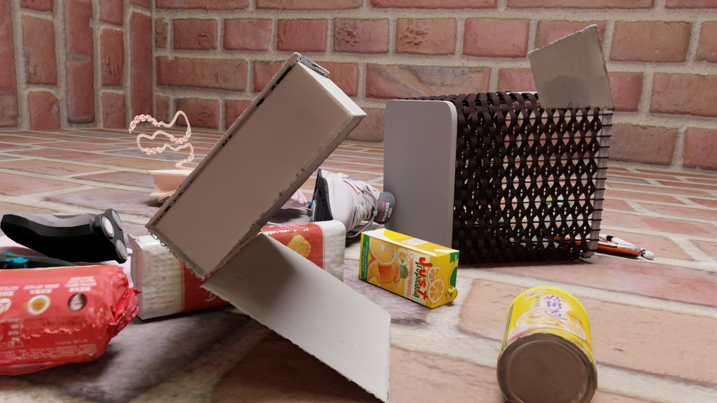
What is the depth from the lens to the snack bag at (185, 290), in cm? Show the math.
Edge pixels: (131, 278), (343, 262)
Physical size across the view: about 22.2 cm
Size in pixels = sqrt((343 - 131)^2 + (278 - 262)^2) = 213 px
Focal length: about 510 px
Distance from the camera = focal length * physical size / size in pixels = 510 * 22.2 / 213 = 53.2 cm
